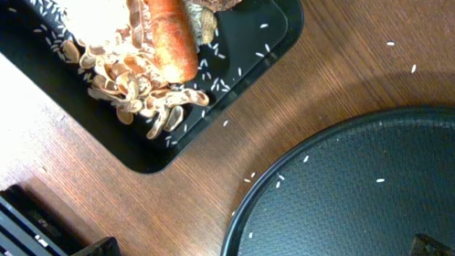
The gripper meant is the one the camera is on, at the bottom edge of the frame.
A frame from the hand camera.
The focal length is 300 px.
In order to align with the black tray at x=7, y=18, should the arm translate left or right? left
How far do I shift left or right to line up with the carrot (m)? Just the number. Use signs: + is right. -0.07
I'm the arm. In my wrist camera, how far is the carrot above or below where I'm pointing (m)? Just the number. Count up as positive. +0.04
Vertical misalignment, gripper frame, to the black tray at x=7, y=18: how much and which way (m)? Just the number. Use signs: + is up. +0.06
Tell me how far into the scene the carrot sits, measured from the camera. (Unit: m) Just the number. 0.22
